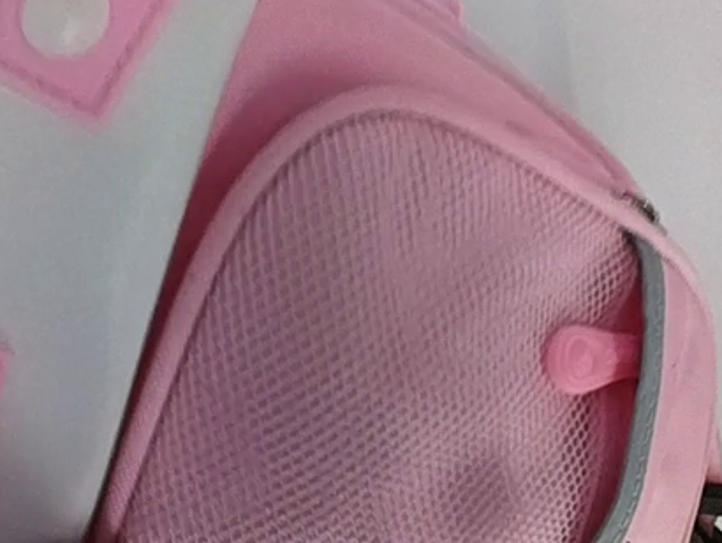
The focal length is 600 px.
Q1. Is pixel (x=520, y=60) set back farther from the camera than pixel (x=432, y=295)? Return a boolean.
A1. true

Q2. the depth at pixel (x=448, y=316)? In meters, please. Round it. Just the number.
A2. 0.12

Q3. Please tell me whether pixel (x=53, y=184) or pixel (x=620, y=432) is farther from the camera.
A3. pixel (x=620, y=432)

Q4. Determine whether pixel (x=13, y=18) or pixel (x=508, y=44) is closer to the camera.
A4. pixel (x=13, y=18)

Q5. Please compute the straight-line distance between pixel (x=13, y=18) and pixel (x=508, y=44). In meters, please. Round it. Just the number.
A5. 0.26

